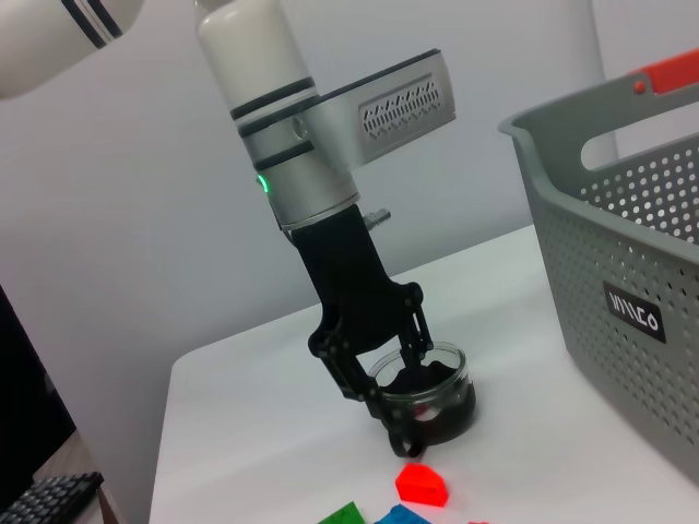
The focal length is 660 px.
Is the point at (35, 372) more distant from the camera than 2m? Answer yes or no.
No.
